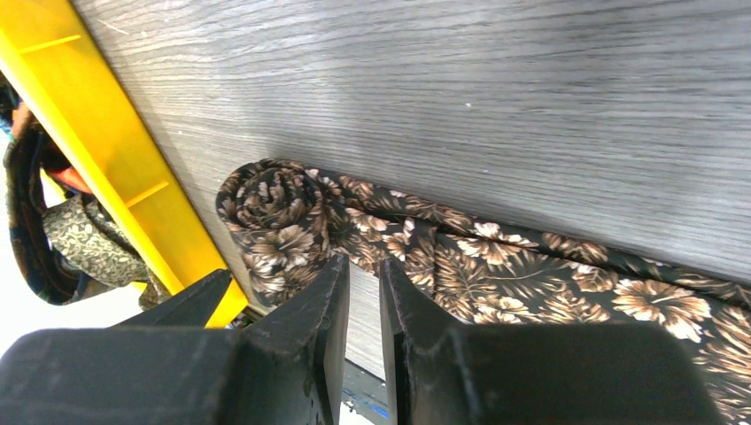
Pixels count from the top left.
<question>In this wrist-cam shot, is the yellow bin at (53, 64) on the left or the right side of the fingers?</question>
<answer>Left.</answer>
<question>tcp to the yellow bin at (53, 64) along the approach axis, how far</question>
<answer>About 16.8 centimeters.</answer>
